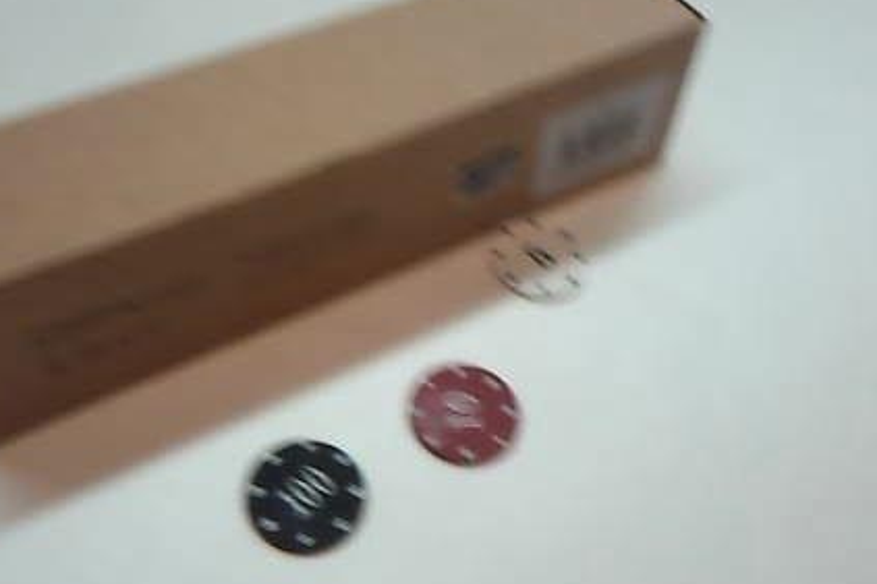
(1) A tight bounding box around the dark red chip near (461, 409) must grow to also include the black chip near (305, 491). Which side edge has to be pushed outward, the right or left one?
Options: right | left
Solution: left
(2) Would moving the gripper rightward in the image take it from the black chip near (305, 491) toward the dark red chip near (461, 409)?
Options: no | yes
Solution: yes
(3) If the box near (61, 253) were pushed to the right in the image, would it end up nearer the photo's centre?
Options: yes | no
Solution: yes
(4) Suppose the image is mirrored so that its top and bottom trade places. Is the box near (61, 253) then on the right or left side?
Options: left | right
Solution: left
